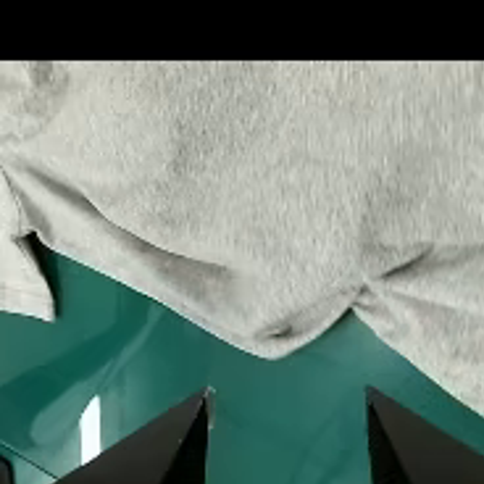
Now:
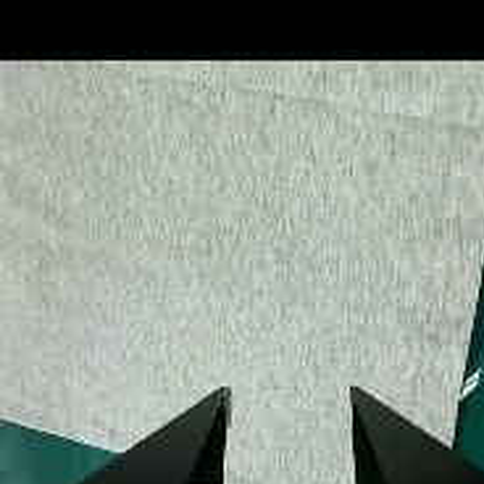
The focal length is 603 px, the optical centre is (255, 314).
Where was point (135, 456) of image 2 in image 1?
on the gripper
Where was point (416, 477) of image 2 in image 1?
on the gripper
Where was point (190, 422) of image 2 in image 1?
on the gripper
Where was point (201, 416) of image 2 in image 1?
on the gripper
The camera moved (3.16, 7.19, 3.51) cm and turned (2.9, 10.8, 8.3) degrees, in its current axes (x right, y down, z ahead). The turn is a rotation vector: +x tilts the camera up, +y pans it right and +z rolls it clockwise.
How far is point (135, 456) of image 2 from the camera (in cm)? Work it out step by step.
In image 1: it moves with the camera, so can't triangulate
Depth: about 12.3 cm
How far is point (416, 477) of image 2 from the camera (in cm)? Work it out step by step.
In image 1: it moves with the camera, so can't triangulate
Depth: about 11.1 cm
